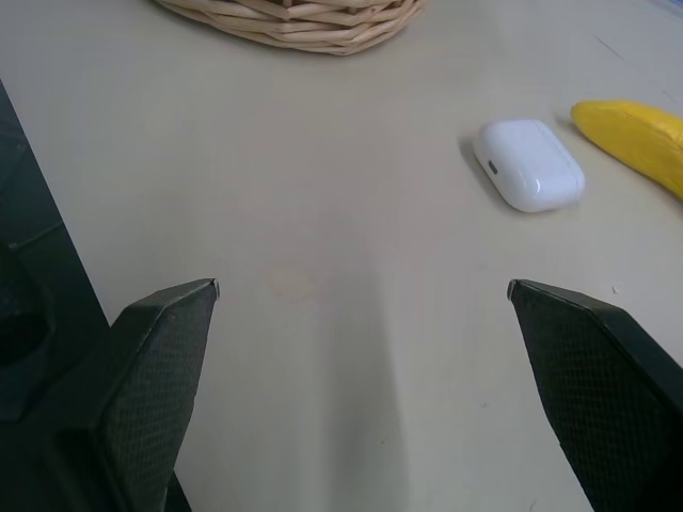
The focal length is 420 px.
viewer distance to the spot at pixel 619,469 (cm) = 6
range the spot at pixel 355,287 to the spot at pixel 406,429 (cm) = 6
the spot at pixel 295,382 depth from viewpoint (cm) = 14
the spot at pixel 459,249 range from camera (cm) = 19
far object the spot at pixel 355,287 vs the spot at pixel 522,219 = spot at pixel 522,219
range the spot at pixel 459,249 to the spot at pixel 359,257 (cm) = 5
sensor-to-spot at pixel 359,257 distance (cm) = 18
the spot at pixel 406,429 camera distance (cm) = 14
